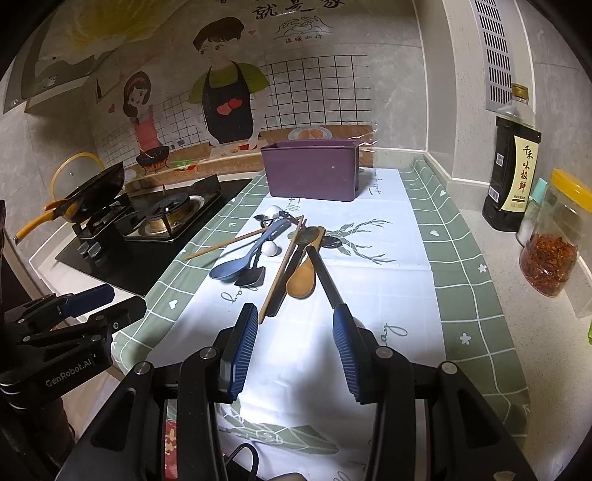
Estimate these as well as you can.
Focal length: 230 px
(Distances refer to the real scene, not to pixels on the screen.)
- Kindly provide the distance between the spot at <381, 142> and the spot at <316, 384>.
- roughly 56.3 centimetres
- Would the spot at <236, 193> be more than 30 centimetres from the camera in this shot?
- yes
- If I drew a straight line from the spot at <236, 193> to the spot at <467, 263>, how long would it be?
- roughly 49.1 centimetres
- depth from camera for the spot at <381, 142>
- roughly 51.4 centimetres
